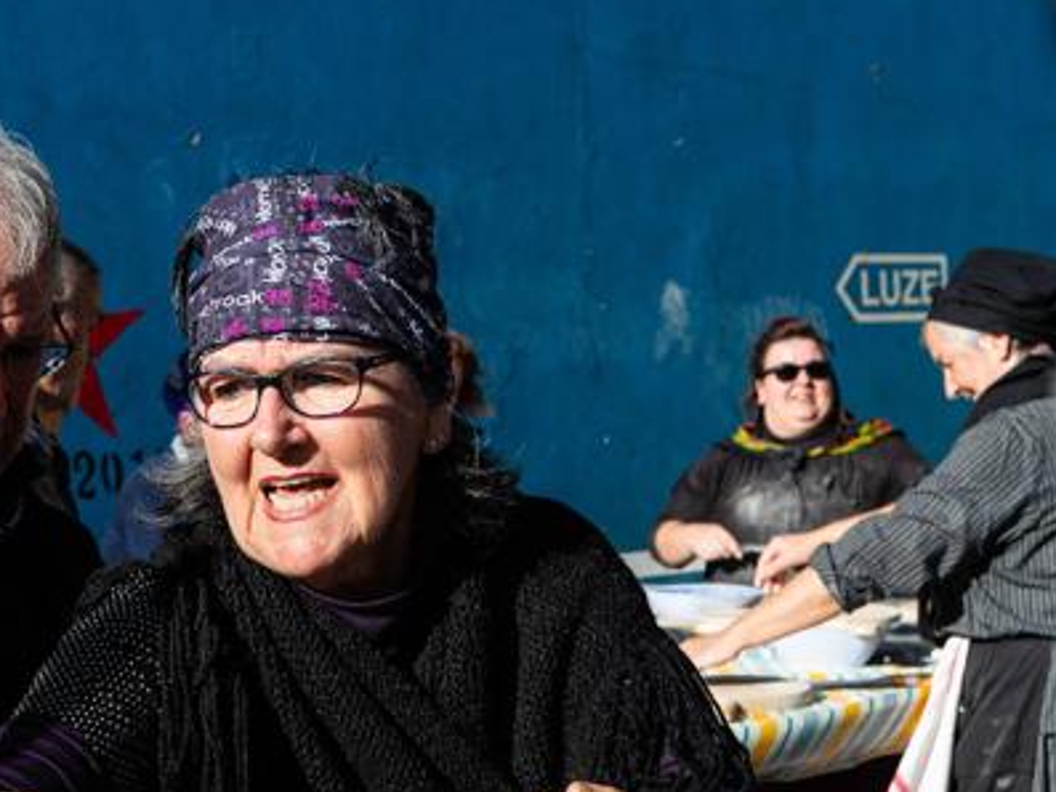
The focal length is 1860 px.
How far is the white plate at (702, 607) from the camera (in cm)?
502.9
